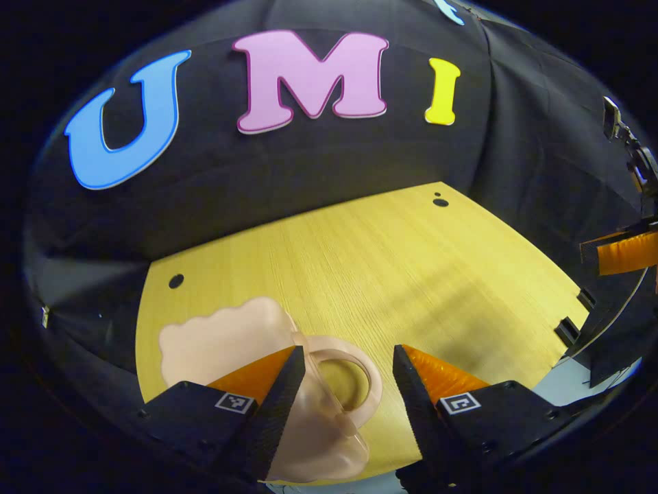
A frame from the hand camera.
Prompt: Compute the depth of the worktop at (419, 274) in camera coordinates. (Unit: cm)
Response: Its depth is about 46.9 centimeters.

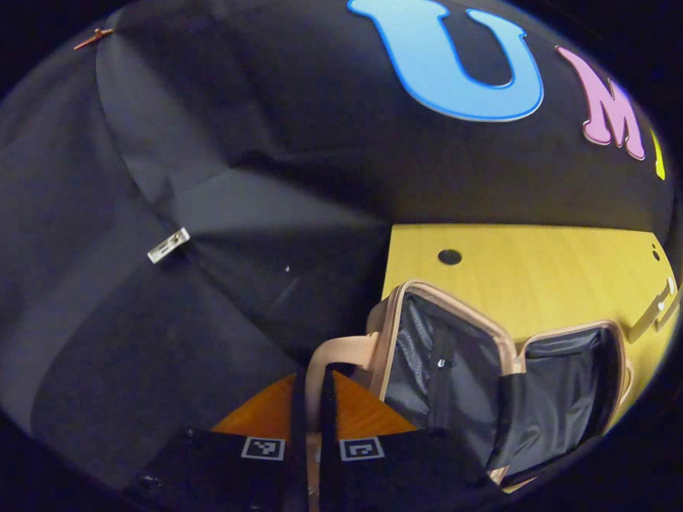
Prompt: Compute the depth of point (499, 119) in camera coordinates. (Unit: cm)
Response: Its depth is about 29.2 centimeters.

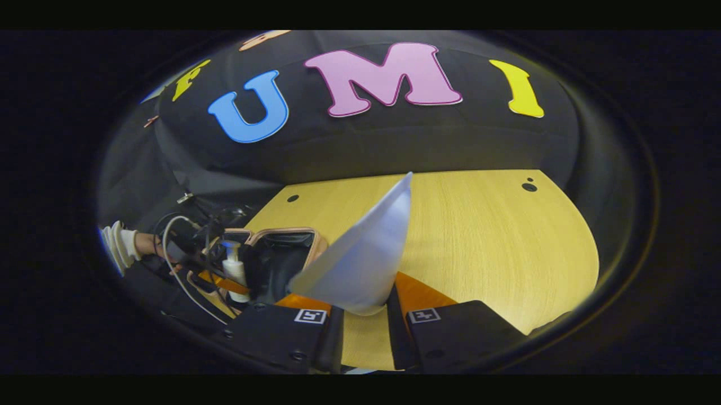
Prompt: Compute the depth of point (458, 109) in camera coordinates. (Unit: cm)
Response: Its depth is about 32.6 centimeters.

